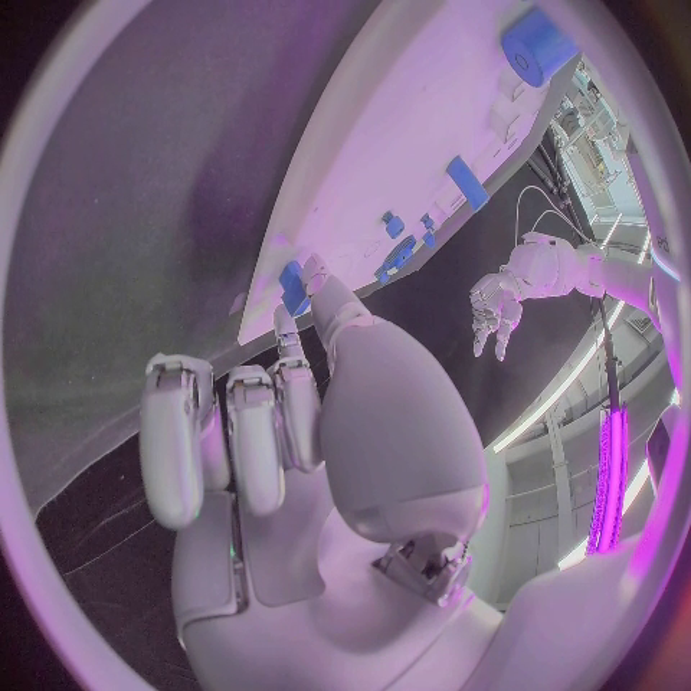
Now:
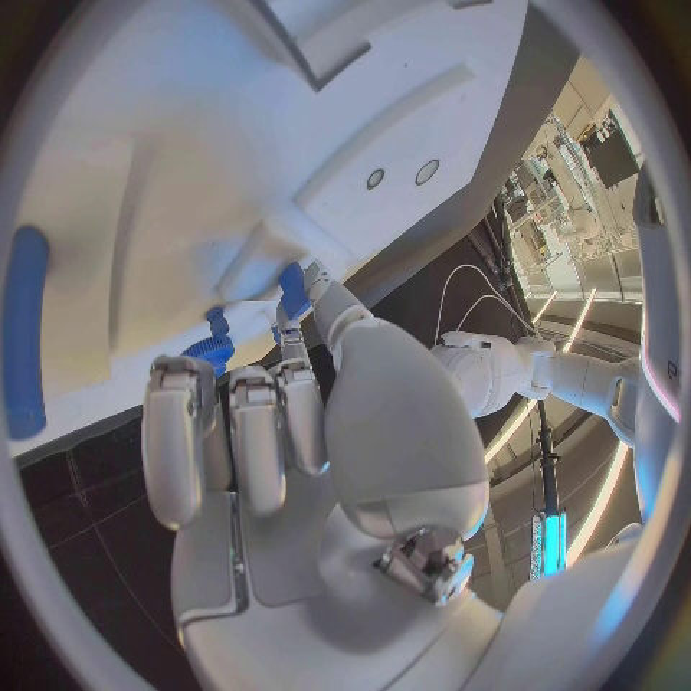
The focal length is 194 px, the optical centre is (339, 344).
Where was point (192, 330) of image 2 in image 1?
[413, 223]
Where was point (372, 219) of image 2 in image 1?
[488, 166]
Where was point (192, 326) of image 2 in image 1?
[415, 220]
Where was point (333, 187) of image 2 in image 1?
[485, 157]
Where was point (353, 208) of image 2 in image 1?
[486, 162]
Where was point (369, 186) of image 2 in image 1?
[493, 154]
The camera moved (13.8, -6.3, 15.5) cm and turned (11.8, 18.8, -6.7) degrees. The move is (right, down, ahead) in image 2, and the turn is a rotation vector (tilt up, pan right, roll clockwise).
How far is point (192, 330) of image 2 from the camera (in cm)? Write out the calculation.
Same point in image 1: (413, 223)
Lens distortion: too large to triangulate
Depth ~ 12.1 cm
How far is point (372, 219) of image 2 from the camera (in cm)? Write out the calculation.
Same point in image 1: (488, 166)
Lens distortion: too large to triangulate
Depth ~ 13.8 cm
